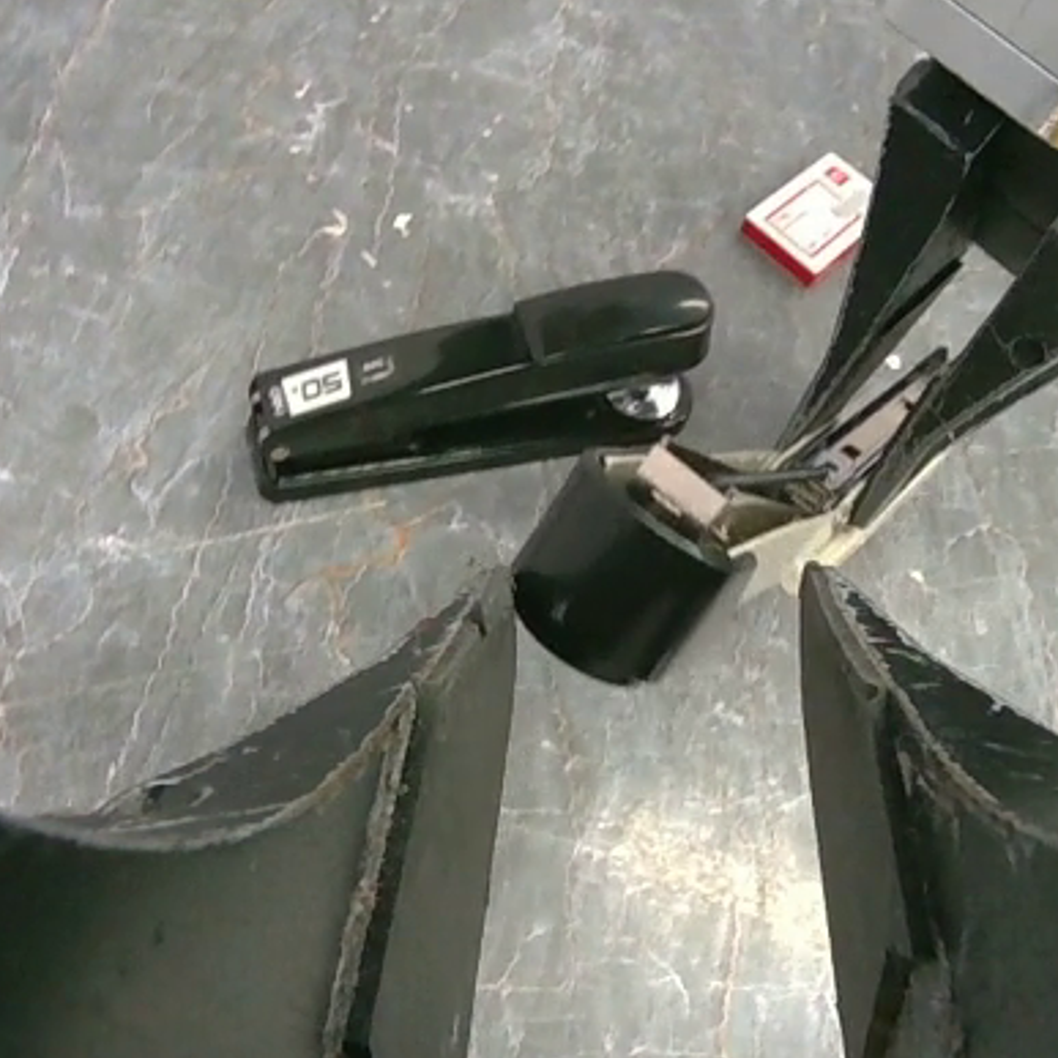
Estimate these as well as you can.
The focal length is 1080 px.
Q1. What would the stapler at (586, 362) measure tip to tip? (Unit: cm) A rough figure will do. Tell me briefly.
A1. I make the stapler at (586, 362) about 14 cm.

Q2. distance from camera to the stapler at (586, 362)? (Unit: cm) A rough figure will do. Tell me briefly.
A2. The camera is 33 cm from the stapler at (586, 362).

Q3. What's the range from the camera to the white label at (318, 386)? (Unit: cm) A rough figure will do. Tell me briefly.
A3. Depth: 32 cm.

